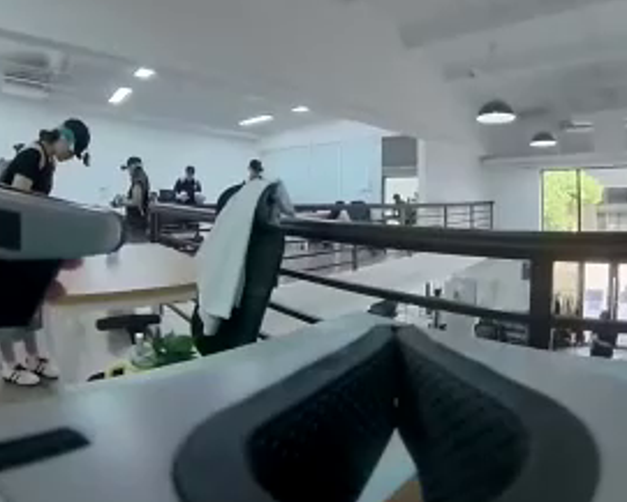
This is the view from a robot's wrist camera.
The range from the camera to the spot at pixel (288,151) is 715.2cm.
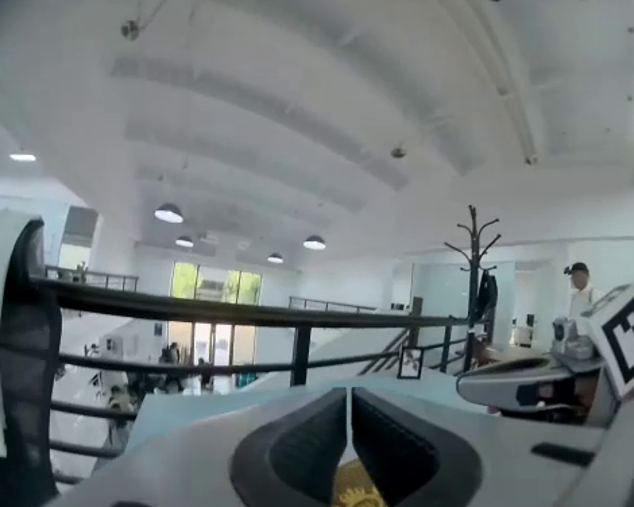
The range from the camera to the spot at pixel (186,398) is 44.9cm.
